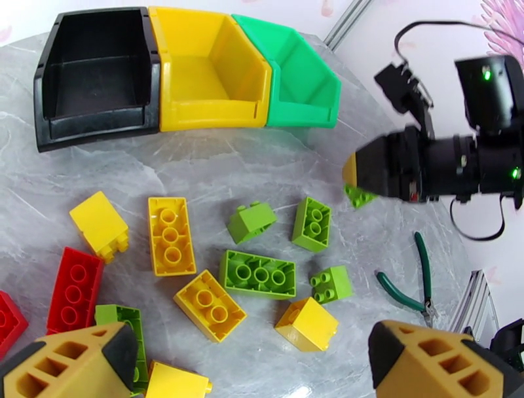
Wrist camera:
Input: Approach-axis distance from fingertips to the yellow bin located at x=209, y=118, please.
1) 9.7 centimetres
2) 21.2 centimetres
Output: 2)
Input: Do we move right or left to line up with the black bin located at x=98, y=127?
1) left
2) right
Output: 1)
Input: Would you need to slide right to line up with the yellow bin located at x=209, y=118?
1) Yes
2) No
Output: 2)
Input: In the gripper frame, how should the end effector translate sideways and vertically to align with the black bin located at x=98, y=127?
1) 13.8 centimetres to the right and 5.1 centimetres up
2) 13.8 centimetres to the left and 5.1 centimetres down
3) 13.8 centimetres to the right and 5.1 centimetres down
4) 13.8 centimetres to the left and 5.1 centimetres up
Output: 4)
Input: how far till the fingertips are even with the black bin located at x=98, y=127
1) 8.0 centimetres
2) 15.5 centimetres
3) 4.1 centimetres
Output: 2)
